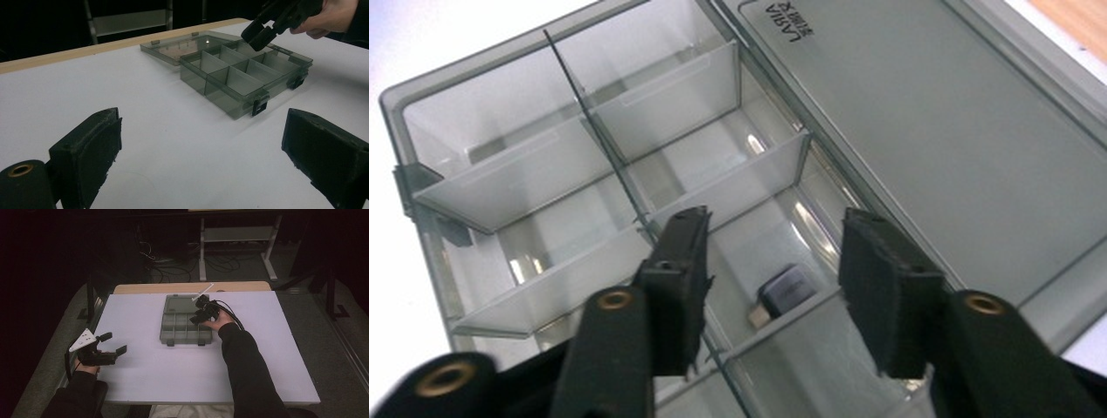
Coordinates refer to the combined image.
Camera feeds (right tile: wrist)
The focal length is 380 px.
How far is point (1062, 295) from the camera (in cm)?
14.2
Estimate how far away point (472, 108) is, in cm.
15.8
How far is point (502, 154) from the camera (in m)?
0.13
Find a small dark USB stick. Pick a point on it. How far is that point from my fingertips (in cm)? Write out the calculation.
Where the fingertips would meet: at (767, 231), depth ≈ 11.2 cm
Small dark USB stick: at (782, 293), depth ≈ 14.9 cm
Forward = object depth - fingertip depth = 14.9 - 11.2 = 3.7 cm
Right of the fingertips ≈ 0.9 cm
Down from the fingertips ≈ 2.7 cm
Straight-line distance = √(forward² + right² + down²) = √(3.7² + 0.9² + 2.7²) = 4.7 cm
